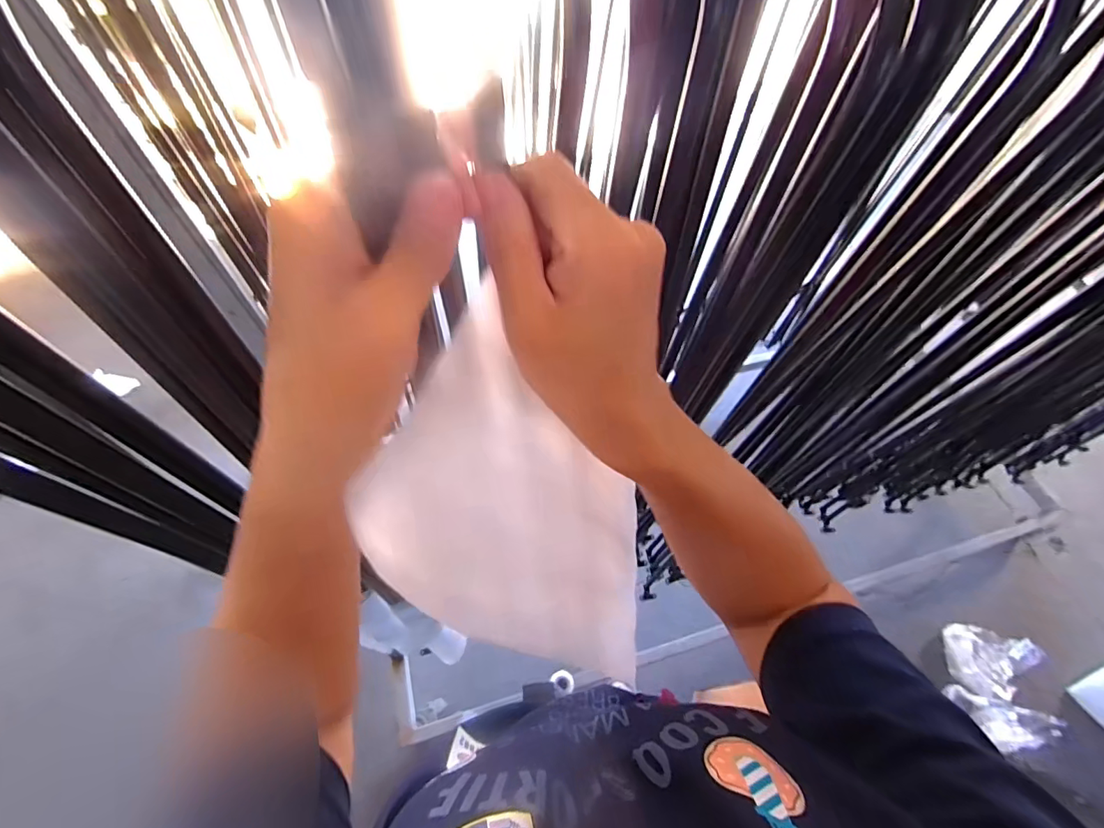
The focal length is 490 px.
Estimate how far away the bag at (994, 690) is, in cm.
130.6
